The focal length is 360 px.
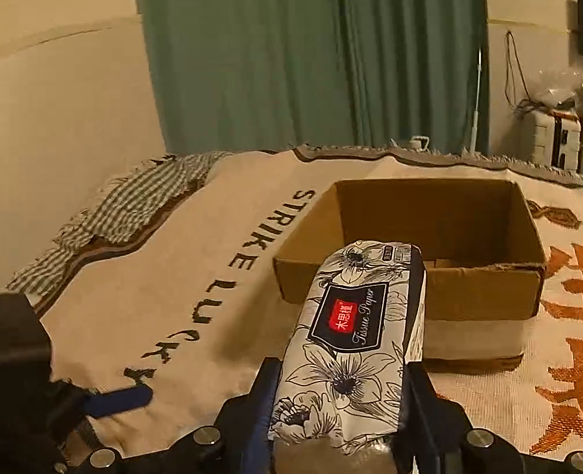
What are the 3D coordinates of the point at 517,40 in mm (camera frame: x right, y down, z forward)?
(1257, -1220, 1572)

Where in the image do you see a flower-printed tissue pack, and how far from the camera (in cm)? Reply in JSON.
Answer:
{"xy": [359, 345], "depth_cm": 10.8}

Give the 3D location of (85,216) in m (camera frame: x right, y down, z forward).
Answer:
(-0.482, -0.058, 0.736)

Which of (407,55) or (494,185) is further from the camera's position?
(407,55)

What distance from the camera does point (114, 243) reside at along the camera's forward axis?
63.6 centimetres

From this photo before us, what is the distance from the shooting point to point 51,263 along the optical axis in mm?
642

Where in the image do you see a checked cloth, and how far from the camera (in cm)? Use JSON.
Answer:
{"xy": [129, 211], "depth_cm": 77.4}

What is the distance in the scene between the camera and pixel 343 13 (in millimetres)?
1992

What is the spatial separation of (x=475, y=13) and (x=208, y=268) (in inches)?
86.56

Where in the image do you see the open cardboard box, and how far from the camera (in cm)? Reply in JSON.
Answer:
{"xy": [460, 287], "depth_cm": 23.0}

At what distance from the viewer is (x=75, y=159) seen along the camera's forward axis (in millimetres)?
764

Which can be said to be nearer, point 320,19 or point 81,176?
point 81,176

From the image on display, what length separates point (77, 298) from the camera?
45.4 cm

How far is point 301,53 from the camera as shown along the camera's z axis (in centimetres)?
171.4

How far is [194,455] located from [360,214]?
390 mm

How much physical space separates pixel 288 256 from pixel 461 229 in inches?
8.72

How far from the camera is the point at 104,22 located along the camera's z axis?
29.74 inches

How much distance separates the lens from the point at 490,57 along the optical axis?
5.645 feet

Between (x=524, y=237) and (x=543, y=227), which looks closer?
(x=524, y=237)

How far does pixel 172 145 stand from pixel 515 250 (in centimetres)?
109.4
